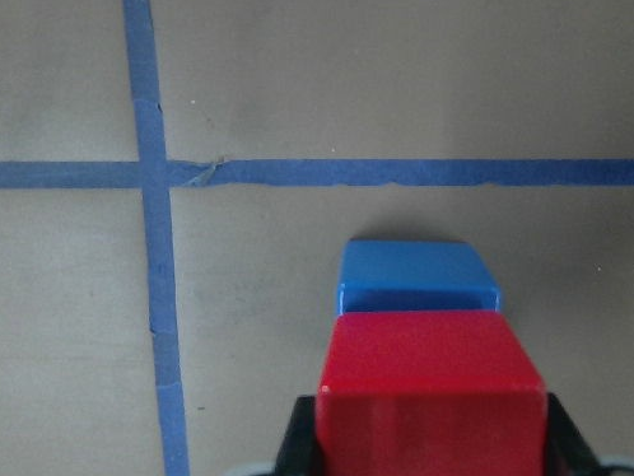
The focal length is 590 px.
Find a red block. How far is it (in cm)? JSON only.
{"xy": [433, 402], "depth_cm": 13.3}
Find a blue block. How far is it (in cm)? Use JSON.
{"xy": [387, 275], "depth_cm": 18.5}
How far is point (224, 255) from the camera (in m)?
0.22
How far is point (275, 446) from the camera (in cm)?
24.0
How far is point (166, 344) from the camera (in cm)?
23.0
